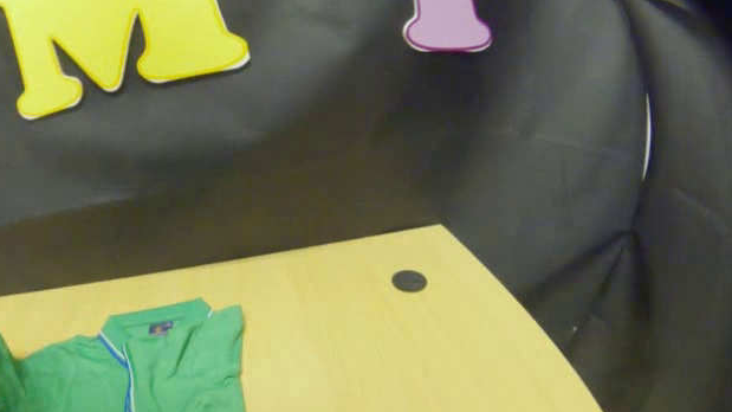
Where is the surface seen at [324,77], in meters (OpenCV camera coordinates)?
(-0.042, -0.196, 0.488)

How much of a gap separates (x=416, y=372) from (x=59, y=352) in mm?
484

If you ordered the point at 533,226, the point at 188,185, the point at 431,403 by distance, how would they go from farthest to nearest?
the point at 533,226, the point at 188,185, the point at 431,403

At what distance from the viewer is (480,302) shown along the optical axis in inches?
21.08

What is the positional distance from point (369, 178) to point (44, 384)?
0.59m

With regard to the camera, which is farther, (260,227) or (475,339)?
(260,227)

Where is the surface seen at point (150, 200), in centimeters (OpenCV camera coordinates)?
(-31.2, -1.6, 49.3)

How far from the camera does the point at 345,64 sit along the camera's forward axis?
1.598 feet

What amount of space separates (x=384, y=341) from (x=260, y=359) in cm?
15.9

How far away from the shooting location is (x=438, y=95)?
554 millimetres

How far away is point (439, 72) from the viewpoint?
53.1 cm

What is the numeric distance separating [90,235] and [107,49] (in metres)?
0.34

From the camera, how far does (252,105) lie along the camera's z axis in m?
0.48

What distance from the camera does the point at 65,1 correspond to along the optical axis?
0.32 meters

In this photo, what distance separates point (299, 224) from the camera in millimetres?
619

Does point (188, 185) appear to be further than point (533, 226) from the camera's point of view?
No

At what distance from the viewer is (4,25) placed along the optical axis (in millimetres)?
297

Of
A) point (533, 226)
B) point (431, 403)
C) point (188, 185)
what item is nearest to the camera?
point (431, 403)

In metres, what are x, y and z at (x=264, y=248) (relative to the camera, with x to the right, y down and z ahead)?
(-0.172, 0.081, 0.624)

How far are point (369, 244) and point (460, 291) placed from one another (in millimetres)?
198

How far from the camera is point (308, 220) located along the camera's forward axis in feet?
2.03

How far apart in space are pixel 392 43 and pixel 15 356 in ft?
2.47
